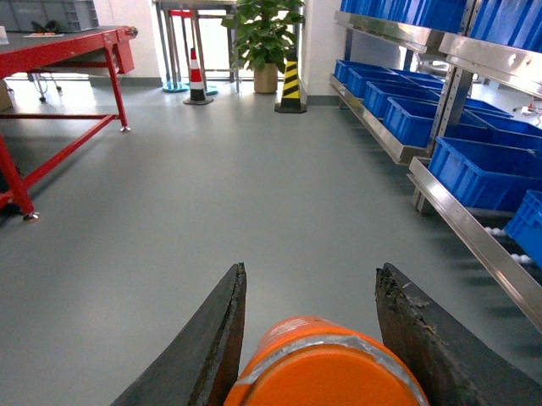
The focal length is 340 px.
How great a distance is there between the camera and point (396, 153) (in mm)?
1974

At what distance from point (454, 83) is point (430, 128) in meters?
0.30

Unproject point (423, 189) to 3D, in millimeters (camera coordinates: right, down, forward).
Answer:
(711, -106, 1653)

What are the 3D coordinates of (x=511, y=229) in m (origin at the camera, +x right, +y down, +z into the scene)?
(0.856, 0.069, 1.234)

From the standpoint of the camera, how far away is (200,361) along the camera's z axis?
6.3 centimetres

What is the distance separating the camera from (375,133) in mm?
2314

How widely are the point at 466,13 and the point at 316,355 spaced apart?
192.6 centimetres

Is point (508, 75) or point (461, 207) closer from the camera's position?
point (508, 75)

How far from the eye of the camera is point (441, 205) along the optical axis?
1.49m

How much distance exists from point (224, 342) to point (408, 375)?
3.5 cm

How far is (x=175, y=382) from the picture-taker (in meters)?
0.06

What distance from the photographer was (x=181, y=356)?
65mm

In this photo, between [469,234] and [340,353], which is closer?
[340,353]

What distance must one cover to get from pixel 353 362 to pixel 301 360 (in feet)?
0.03

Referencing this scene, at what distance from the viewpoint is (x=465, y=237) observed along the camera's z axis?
1.32 m

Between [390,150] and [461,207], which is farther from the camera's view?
[390,150]

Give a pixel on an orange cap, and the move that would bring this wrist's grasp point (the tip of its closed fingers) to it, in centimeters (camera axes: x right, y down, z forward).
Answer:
(326,364), offset (0.0, 0.7, -3.6)

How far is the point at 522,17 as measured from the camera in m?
1.09
